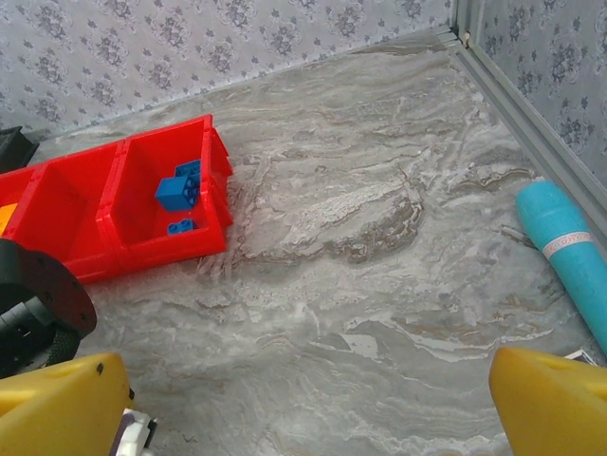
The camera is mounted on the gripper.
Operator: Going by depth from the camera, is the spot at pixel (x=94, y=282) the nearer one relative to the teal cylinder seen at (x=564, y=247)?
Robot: No
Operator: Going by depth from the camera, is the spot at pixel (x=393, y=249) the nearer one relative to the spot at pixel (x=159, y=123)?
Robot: Yes
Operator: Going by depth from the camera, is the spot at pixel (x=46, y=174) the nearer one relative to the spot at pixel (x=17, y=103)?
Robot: Yes
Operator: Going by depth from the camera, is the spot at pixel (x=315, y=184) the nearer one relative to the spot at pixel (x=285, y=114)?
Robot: Yes
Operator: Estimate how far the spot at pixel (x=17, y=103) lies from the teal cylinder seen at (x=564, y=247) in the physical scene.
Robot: Approximately 34.2 inches
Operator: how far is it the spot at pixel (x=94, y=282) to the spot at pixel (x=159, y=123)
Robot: Approximately 12.2 inches
